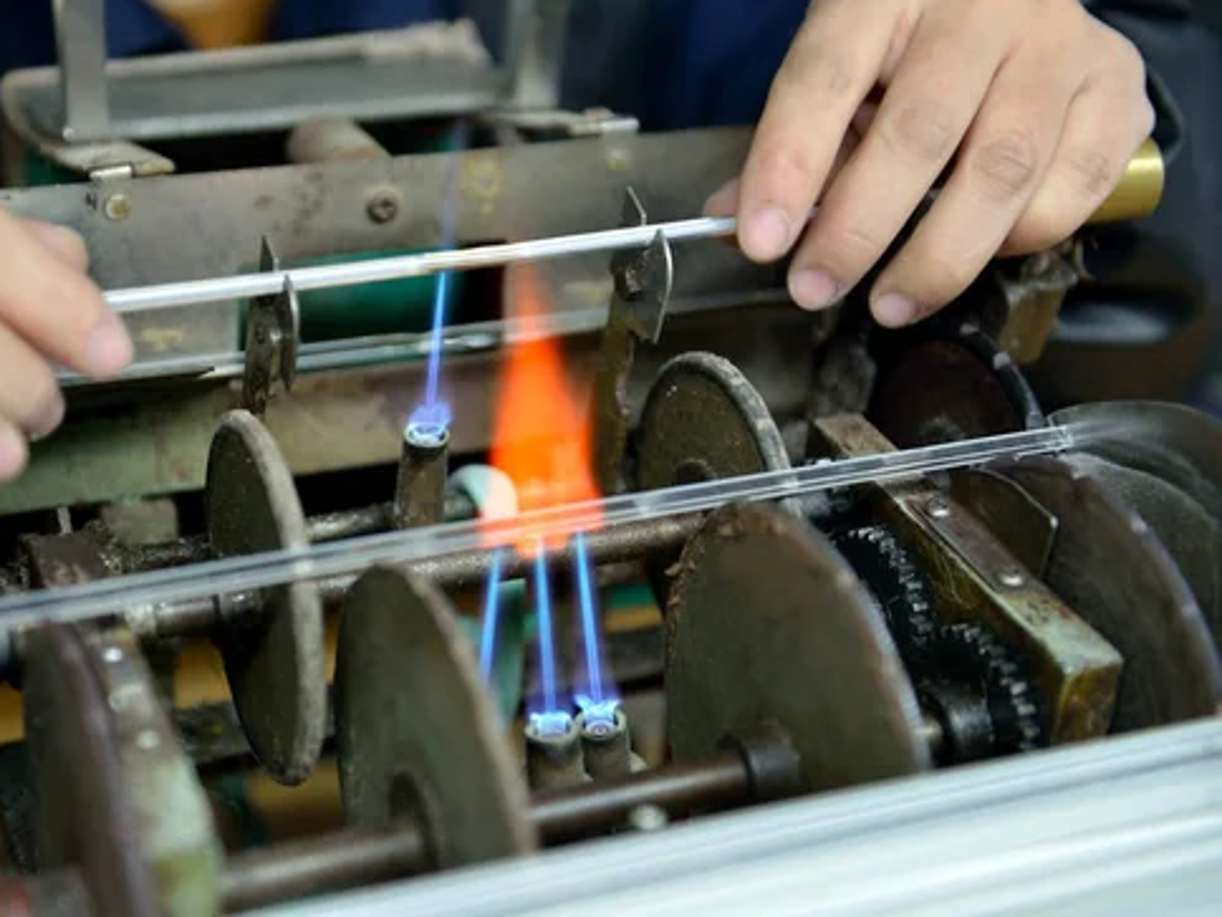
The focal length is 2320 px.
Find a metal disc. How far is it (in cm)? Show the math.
Location: (284, 612)
Endpoints: (238, 410), (296, 781)
Span in pixels = √((296 - 238)² + (781 - 410)²) = 376 px
Actual span ≈ 8.6 cm
Depth = focal length × actual span / span in pixels = 2320 × 8.6 / 376 = 53.1 cm
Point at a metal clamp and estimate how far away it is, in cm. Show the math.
Location: (271, 339)
Endpoints: (261, 415), (268, 241)
Span in pixels = √((268 - 261)² + (415 - 241)²) = 174 px
Actual span ≈ 4.3 cm
Depth = focal length × actual span / span in pixels = 2320 × 4.3 / 174 = 57.3 cm
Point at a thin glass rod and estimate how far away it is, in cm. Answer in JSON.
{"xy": [435, 539], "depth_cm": 53.0}
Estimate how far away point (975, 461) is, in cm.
55.9
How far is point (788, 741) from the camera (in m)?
0.51
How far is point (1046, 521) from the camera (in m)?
0.53
